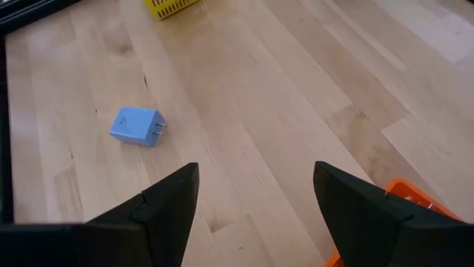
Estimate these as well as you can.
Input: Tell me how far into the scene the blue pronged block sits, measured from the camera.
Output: About 12.5 inches
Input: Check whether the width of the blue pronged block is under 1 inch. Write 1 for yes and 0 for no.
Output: 0
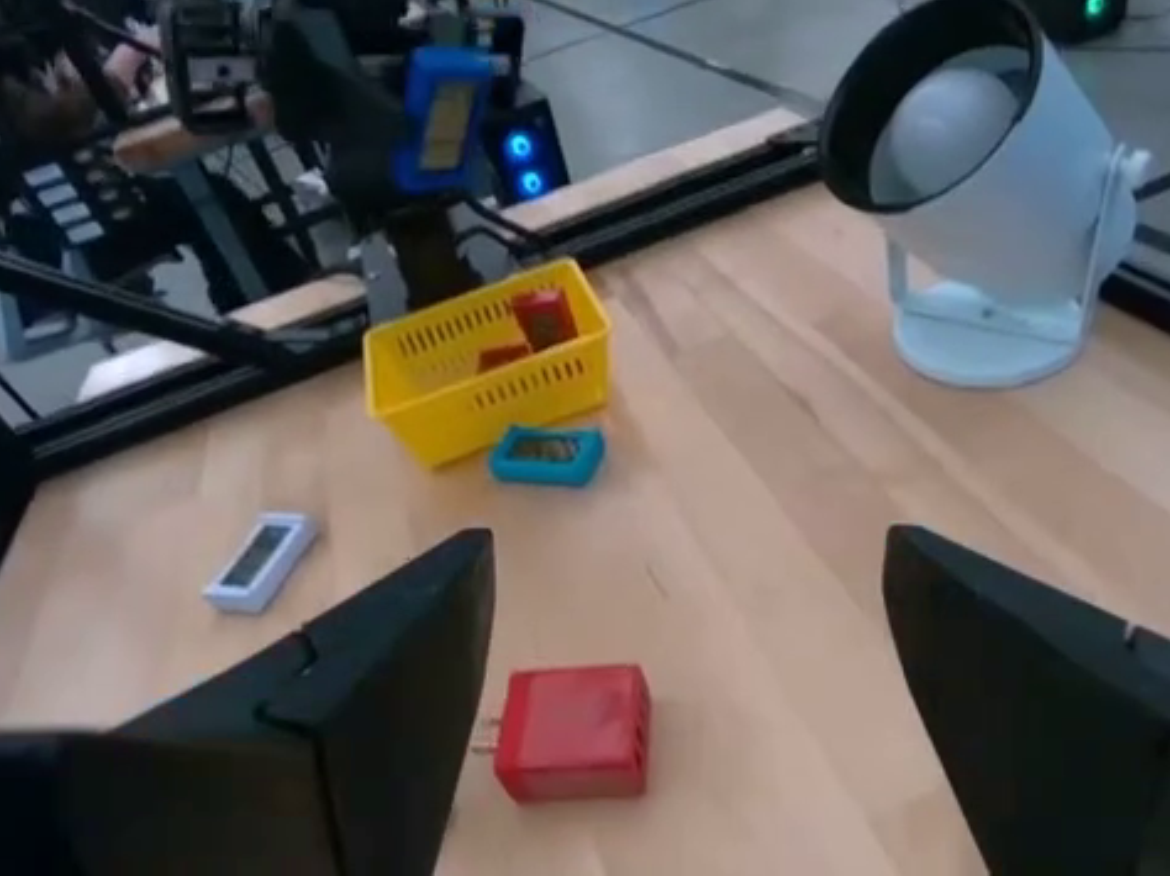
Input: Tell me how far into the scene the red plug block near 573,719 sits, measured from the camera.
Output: About 12.4 inches
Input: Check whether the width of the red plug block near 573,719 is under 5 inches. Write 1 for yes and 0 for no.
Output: 1
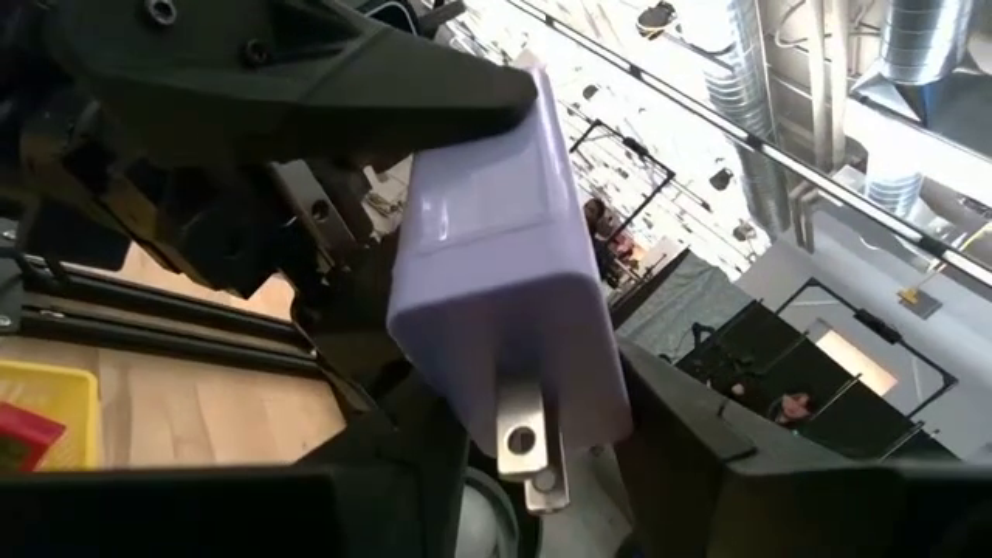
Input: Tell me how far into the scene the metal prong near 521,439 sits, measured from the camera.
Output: About 2.9 inches
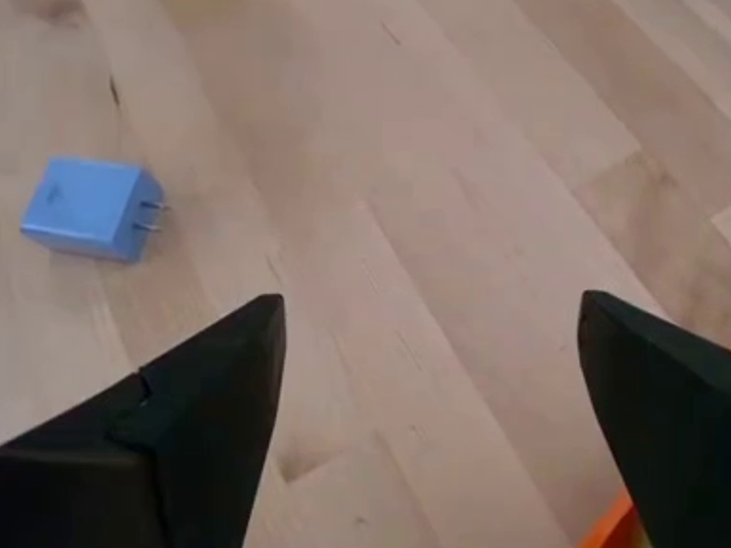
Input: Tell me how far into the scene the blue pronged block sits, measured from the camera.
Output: About 12.3 inches
